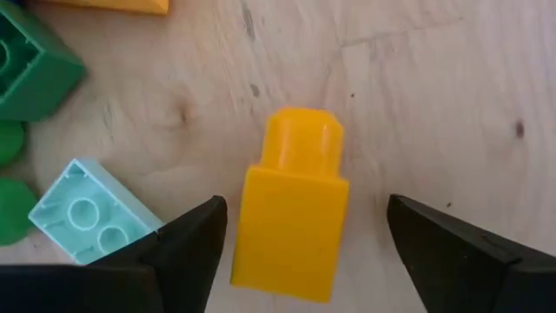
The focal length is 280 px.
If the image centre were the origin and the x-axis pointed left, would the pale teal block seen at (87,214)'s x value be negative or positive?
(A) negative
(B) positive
B
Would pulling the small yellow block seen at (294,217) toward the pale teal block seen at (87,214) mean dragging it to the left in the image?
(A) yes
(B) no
A
